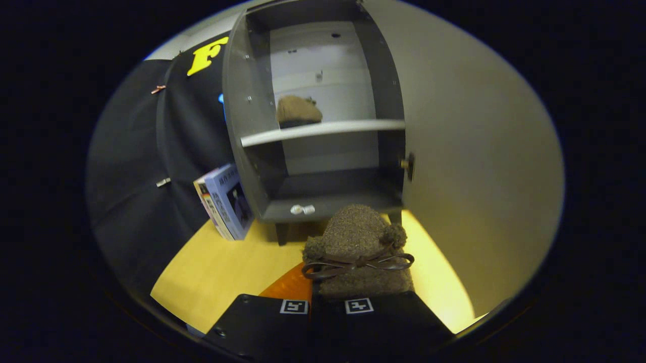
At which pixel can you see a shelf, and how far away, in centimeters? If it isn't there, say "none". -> (323, 129), 29 centimeters
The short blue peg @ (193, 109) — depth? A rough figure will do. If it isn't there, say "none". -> none
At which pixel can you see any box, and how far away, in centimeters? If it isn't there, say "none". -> (226, 201), 39 centimeters
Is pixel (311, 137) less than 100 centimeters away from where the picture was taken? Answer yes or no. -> Yes.
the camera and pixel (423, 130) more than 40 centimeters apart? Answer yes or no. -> No.
